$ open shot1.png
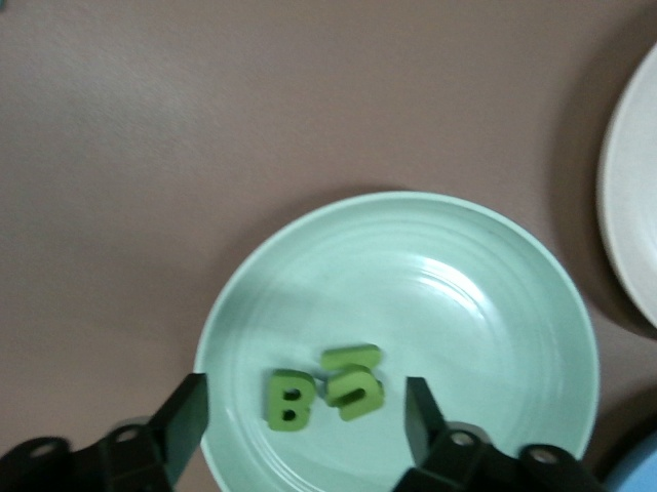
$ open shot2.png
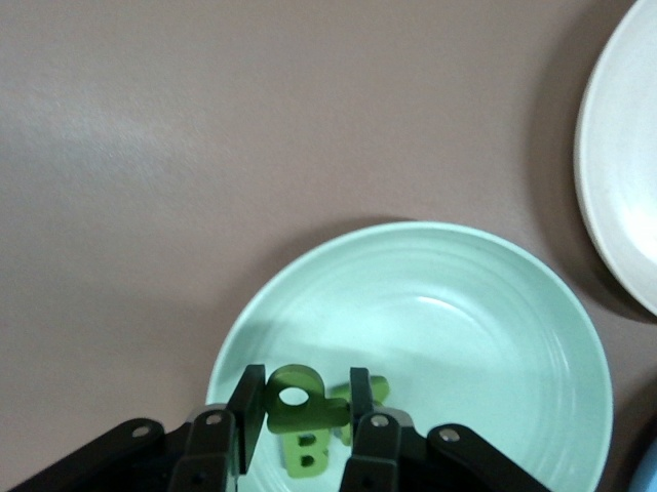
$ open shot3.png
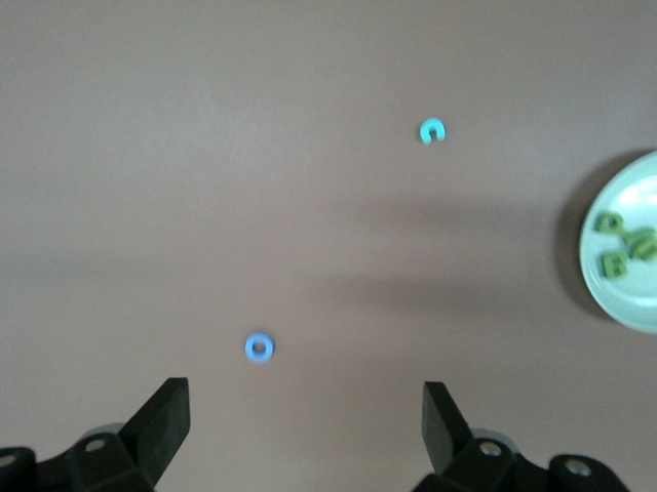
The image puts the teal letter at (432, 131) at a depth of 42 centimetres.
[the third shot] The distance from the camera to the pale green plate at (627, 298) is 44 centimetres.
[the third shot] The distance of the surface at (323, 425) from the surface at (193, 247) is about 27 centimetres.
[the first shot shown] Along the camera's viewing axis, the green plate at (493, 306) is 21 centimetres out.
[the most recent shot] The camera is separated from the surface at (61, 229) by 45 centimetres.
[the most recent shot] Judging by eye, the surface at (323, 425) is 49 centimetres from the camera.
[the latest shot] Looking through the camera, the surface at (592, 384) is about 47 centimetres away.
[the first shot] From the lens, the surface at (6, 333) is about 20 centimetres away.
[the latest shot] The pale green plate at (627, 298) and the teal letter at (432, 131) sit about 29 centimetres from each other.
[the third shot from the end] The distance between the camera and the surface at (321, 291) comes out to 20 centimetres.
